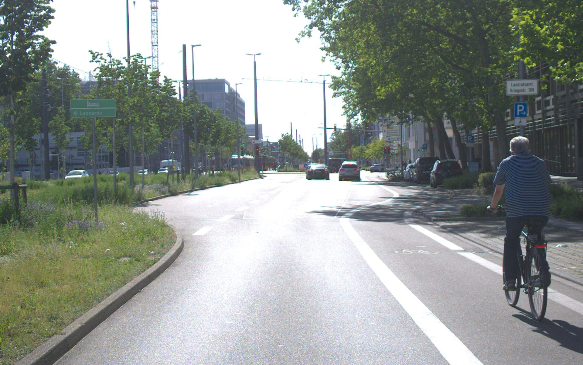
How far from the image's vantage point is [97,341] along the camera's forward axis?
9105mm

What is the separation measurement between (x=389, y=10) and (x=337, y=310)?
3780 centimetres

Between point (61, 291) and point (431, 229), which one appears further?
point (431, 229)

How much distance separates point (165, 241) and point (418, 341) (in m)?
10.8

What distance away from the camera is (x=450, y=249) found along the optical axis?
63.6ft

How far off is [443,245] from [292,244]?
116 inches

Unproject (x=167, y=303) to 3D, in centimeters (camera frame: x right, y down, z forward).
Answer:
(-135, 137, 1146)

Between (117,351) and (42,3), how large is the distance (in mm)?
14516

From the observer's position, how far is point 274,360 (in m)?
8.11

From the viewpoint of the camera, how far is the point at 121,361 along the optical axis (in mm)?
8230

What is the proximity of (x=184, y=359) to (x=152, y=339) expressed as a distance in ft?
3.03

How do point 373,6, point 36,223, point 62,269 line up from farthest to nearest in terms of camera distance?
1. point 373,6
2. point 36,223
3. point 62,269

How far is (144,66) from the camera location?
131 ft

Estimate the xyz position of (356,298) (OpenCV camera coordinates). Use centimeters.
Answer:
(77, 138, 1207)

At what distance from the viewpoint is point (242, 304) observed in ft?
38.7

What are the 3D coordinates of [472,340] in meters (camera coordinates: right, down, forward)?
(1.60, 1.40, 9.10)

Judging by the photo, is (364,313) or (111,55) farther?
(111,55)

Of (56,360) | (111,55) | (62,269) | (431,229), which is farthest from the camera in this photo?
(111,55)

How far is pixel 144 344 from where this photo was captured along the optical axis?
354 inches

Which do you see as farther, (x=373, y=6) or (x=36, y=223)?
(x=373, y=6)

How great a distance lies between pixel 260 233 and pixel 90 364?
1536 cm

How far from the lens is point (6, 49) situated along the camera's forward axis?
22.0 metres

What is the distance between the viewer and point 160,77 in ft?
154
